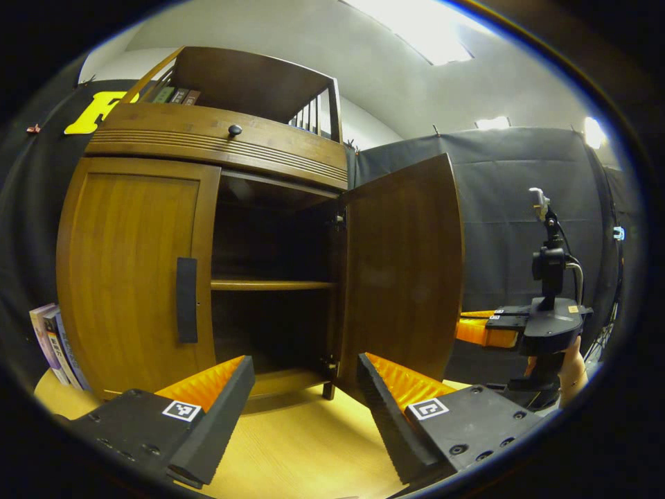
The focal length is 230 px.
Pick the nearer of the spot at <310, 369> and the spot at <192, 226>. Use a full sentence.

Of the two, the spot at <310, 369> and the spot at <192, 226>, the one nearest the camera is the spot at <192, 226>.

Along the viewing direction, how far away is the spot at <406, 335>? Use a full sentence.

Measured from the camera, the spot at <406, 335> is 33.5 cm away.

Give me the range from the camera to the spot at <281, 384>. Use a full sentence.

In this image, the depth of the spot at <281, 384> is roughly 43.7 cm.

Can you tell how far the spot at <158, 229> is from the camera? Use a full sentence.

The spot at <158, 229> has a depth from the camera of 26.7 cm.

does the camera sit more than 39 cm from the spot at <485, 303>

yes

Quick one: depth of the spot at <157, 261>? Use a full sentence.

The spot at <157, 261> lies at roughly 26.3 cm from the camera.

